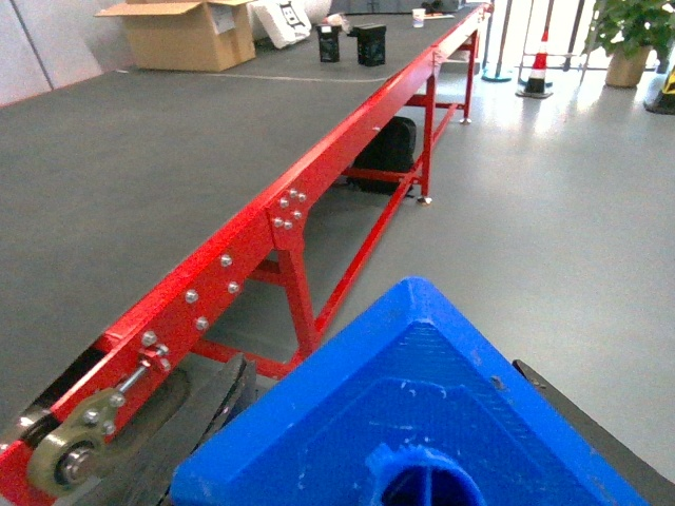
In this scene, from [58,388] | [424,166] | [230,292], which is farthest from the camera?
[424,166]

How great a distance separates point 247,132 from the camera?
111.1 cm

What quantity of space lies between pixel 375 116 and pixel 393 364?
131.8 cm

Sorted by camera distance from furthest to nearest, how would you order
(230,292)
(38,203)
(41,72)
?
(41,72)
(38,203)
(230,292)

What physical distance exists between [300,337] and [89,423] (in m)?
0.668

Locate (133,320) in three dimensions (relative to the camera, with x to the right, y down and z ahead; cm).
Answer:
(-27.4, 7.4, 55.1)

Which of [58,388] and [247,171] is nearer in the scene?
[58,388]

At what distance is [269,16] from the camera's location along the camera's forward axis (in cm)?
196.6

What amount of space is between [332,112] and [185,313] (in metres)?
0.809

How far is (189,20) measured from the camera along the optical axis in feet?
5.284

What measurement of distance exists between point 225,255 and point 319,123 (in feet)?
1.942

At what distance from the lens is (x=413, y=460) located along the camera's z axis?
6.0 cm

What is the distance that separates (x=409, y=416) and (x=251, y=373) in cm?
4.1

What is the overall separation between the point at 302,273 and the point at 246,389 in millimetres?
897

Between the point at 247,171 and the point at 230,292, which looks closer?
the point at 230,292

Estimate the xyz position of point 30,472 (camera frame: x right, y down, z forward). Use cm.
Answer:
(-31.5, 21.0, 42.7)

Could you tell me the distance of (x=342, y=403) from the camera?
61 mm

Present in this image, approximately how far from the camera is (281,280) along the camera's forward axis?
0.997 metres

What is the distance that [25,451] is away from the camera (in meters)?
0.427

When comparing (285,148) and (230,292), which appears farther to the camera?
(285,148)

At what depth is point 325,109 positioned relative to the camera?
123.2cm

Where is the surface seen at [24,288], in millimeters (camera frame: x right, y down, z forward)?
(-471, 36, 625)

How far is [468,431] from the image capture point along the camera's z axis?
2.43 inches
